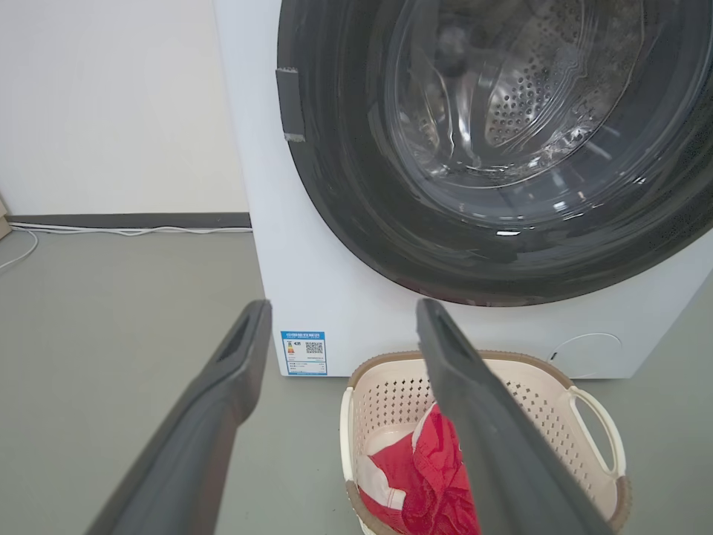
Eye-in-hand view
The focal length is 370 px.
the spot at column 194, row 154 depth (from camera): 97.4 cm
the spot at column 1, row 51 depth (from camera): 79.4 cm
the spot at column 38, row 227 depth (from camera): 109.2 cm
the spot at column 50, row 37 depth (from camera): 77.9 cm
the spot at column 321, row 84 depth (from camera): 32.5 cm
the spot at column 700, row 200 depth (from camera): 37.9 cm
